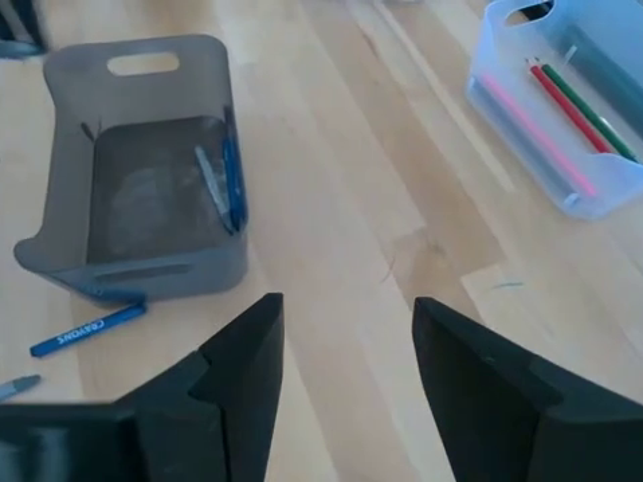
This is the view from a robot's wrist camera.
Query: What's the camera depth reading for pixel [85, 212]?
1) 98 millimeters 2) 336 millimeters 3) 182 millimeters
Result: 2
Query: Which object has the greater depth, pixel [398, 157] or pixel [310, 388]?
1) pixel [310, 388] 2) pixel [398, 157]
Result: 2
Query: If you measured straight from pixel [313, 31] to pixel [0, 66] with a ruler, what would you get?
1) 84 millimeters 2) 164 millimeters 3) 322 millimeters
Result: 3
